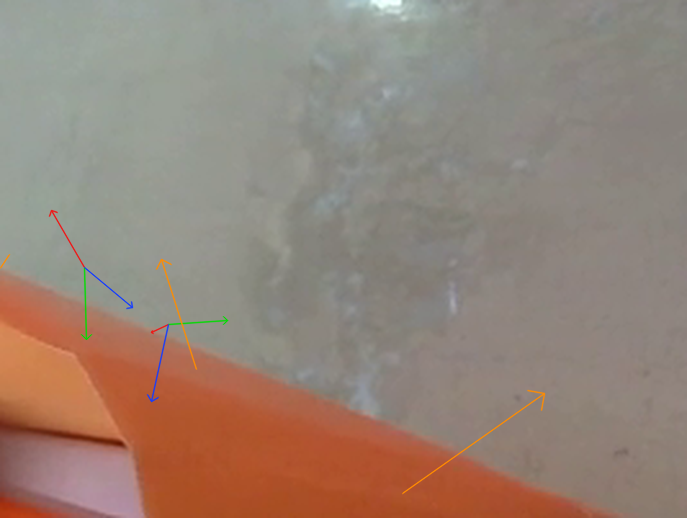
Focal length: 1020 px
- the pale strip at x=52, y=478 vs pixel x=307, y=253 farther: pixel x=307, y=253
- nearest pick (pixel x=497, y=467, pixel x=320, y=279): pixel x=497, y=467
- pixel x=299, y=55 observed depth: 0.380 m
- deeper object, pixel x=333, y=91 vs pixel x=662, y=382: pixel x=333, y=91
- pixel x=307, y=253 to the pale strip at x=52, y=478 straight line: 0.193 m
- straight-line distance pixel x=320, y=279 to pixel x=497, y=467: 0.094 m
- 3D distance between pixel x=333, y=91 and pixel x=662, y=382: 0.164 m
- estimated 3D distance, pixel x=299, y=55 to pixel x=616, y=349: 0.172 m
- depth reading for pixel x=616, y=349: 0.272 m
